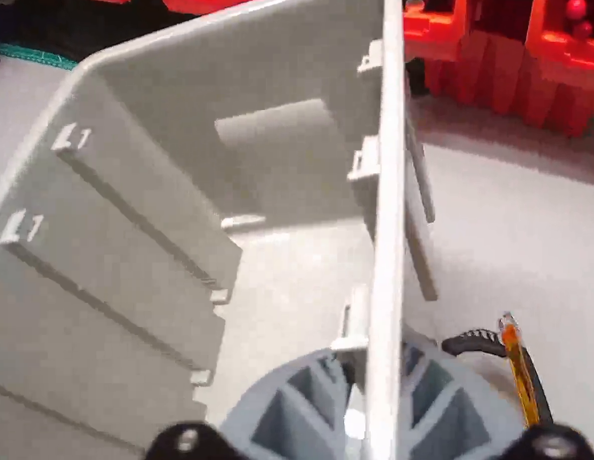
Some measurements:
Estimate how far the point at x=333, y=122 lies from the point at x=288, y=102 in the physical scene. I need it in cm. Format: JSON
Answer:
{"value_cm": 2.0}
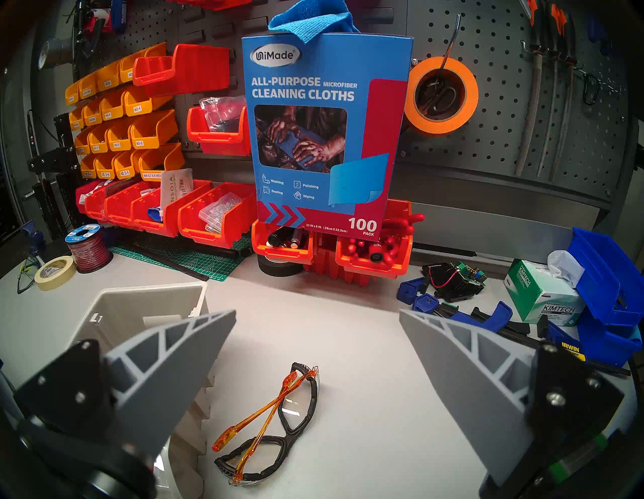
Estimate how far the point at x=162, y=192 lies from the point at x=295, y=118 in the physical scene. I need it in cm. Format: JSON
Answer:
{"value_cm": 33.8}
